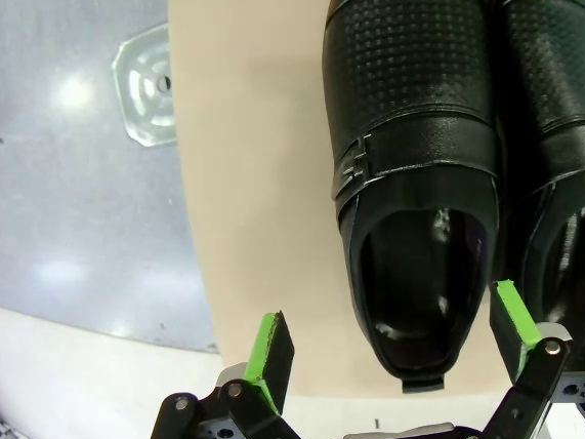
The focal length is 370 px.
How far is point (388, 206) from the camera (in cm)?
14.6
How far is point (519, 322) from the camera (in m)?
0.102
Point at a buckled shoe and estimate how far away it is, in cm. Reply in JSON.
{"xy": [410, 155], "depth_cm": 14.5}
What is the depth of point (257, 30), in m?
0.202
